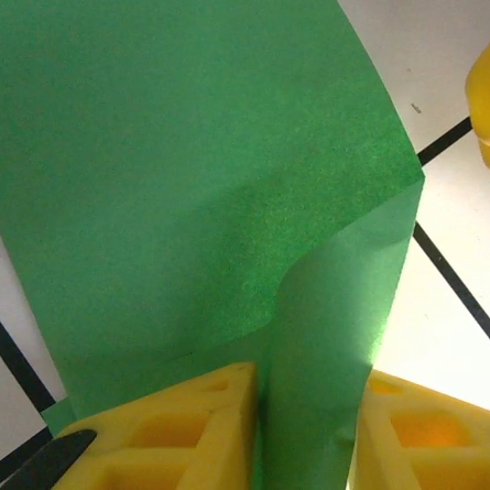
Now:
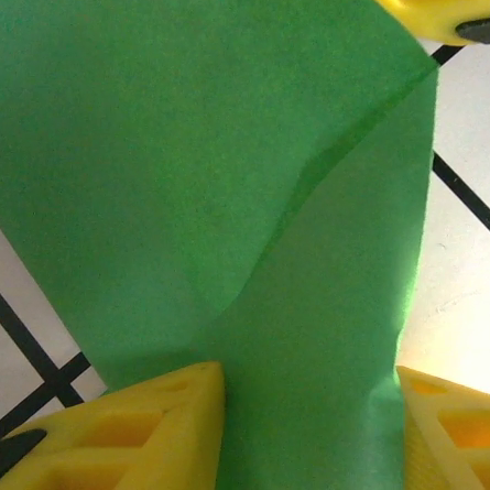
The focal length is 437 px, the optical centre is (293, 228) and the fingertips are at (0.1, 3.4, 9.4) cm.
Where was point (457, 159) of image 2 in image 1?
[443, 240]
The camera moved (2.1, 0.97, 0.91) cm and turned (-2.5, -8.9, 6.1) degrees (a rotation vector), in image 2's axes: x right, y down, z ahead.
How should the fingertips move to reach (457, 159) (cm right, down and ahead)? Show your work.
In image 1: (443, 240)
Lens distortion: small
Without the rotation = (443, 240) rotated by (2.5, 8.9, -6.1) degrees = (523, 200)
Disparity in x = 523 - 457 = 66 px
Pixels from centre = 523 - 293 = 230 px
Depth = (focal length * move right - pixels from centre * move ahead) / disparity = (437 * 2.1 - 230 * 0.91) / 66 = (917.7 - 209.3) / 66 = 708.4 / 66 = 10.7 cm
Right of the camera = (x - centre x) * depth / focal length = (457 - 293) * 10.7 / 437 = 4.0 cm
Down from the camera = (y - centre y) * depth / focal length = (159 - 228) * 10.7 / 437 = -1.7 cm
Offset = (right, down, depth) - fingertips = (4.0, -1.7, 10.7) - (0.1, 3.4, 9.4) = (3.9, -5.1, 1.3) cm
If I closed now, would that point be between the fingertips? no
